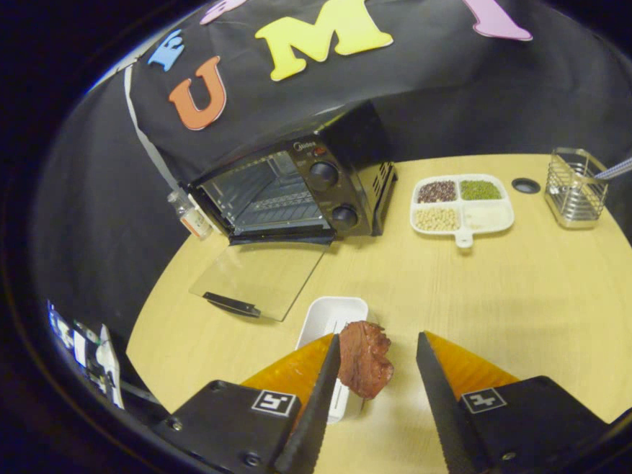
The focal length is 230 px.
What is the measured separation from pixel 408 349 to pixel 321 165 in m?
0.256

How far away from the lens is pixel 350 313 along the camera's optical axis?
0.248 metres

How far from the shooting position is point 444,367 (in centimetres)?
8.1

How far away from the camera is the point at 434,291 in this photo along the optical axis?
0.237 metres

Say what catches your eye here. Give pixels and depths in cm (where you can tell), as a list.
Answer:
- small bottle [193, 217]: 64.9 cm
- wire holder [574, 191]
- white rectangular dish [329, 318]: 25.2 cm
- black toaster oven [293, 188]: 51.5 cm

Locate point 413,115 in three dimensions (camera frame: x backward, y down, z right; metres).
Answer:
(-0.467, -0.355, 0.216)

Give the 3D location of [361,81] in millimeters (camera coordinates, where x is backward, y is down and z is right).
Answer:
(-450, -455, 76)

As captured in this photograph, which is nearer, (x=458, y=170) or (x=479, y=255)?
(x=479, y=255)

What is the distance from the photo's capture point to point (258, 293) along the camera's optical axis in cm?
37.6

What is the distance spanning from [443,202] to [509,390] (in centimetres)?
33.0

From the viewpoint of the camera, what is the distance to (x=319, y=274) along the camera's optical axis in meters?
0.346

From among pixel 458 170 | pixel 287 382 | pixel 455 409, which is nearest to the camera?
pixel 455 409

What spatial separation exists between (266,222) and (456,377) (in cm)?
42.7

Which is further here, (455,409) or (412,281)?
(412,281)

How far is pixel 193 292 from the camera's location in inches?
18.89

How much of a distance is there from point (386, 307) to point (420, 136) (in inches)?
19.66

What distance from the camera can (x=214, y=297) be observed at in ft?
1.101

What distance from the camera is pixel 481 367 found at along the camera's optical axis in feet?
0.234
